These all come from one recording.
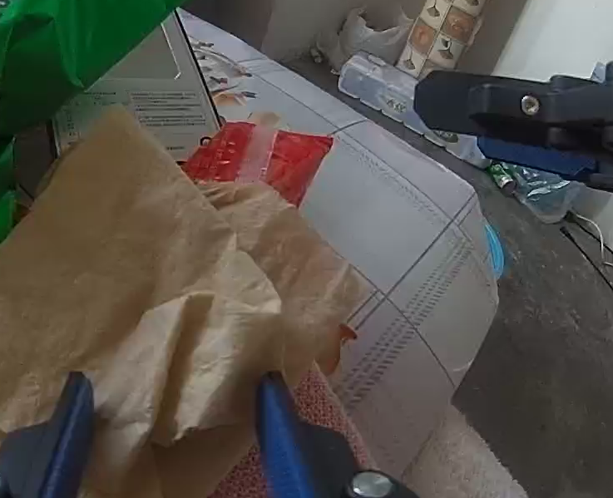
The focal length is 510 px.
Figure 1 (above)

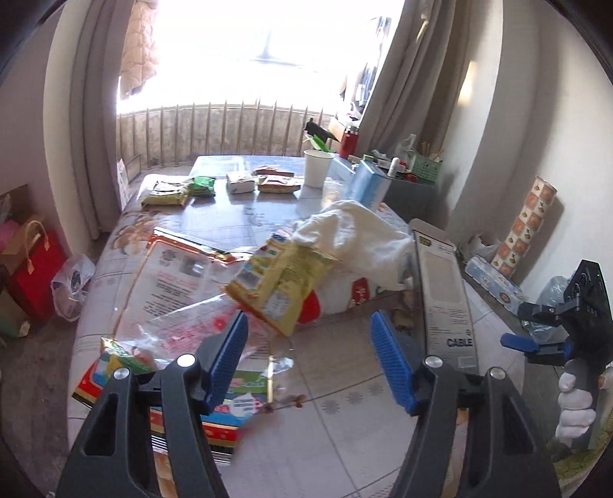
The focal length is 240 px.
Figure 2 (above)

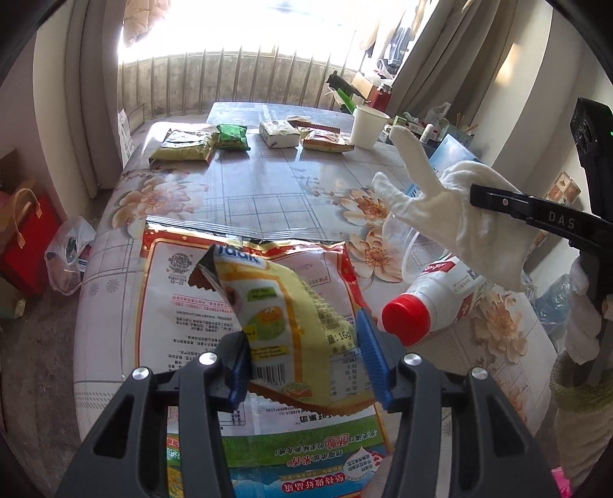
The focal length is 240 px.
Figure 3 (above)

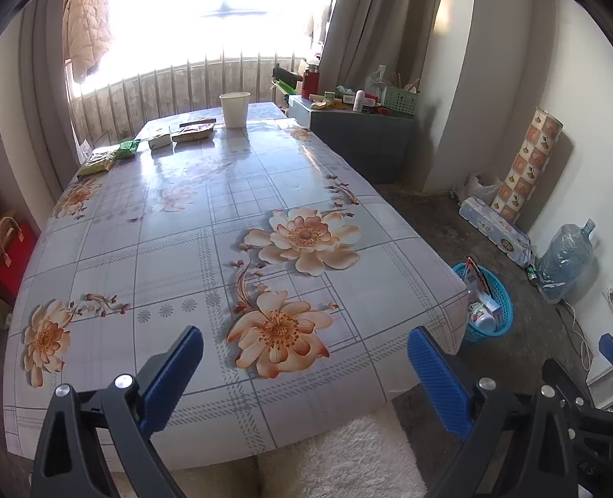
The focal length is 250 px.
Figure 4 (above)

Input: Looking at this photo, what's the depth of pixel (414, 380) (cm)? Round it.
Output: 19 centimetres
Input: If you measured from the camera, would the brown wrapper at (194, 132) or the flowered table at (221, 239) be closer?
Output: The flowered table
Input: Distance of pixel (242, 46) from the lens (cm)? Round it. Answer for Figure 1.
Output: 40 centimetres
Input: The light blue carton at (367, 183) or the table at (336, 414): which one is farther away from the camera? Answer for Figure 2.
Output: The light blue carton
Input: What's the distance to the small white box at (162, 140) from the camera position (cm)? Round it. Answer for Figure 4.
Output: 46 centimetres
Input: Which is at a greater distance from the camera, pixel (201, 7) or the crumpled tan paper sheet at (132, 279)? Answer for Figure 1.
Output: Pixel (201, 7)
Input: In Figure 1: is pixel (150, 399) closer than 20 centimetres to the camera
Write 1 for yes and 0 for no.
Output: 1
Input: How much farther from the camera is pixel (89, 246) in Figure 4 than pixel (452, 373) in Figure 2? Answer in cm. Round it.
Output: 19 centimetres
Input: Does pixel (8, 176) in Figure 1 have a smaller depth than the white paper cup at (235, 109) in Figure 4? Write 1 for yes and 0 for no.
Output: 1
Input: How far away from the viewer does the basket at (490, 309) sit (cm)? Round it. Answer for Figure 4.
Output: 55 centimetres
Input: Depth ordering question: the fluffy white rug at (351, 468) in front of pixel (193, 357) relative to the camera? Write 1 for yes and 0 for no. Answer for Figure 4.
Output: 0
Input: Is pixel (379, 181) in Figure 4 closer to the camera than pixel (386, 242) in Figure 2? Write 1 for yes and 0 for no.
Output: 0
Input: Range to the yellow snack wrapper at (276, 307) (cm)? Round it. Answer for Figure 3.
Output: 9 centimetres
